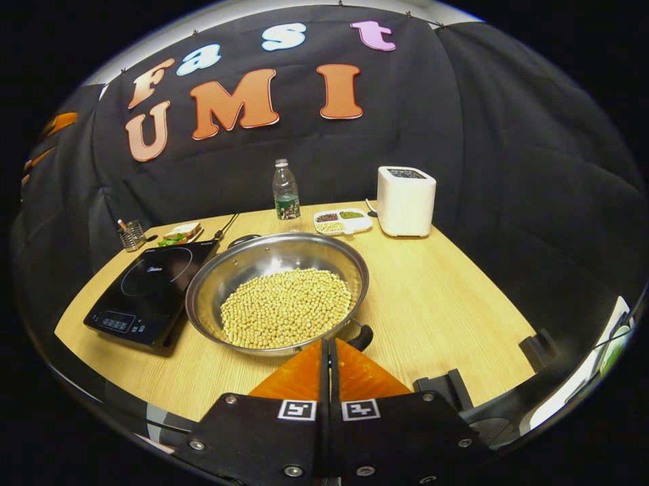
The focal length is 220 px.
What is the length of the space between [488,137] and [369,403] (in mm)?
938

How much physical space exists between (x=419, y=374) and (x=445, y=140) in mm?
910

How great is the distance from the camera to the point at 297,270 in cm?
39.4

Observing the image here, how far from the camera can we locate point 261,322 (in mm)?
289

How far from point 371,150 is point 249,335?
0.80 metres

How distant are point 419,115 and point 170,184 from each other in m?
1.07

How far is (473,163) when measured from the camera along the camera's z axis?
2.158 ft

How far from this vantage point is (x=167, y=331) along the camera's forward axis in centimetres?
23.5

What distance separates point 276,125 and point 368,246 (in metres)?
0.61

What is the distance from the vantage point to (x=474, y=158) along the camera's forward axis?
64.4cm

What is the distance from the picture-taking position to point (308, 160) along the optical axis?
30.53 inches

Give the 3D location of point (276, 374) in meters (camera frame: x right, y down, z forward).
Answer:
(-0.025, 0.078, 0.093)

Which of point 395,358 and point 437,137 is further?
point 437,137

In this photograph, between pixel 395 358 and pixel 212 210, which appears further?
pixel 212 210

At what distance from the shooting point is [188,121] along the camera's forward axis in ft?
1.96

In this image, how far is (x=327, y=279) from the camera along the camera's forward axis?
36.2 cm

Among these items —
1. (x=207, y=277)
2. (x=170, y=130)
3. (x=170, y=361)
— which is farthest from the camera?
(x=170, y=130)

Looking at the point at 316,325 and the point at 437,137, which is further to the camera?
the point at 437,137

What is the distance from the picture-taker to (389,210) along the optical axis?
48.1cm

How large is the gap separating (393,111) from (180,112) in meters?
0.85

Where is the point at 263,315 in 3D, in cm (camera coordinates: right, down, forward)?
(-9.1, 12.4, 30.3)

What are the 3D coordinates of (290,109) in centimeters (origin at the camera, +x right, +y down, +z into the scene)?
(-12.5, -56.3, 65.3)

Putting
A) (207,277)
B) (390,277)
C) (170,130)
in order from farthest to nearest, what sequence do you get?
(170,130)
(390,277)
(207,277)
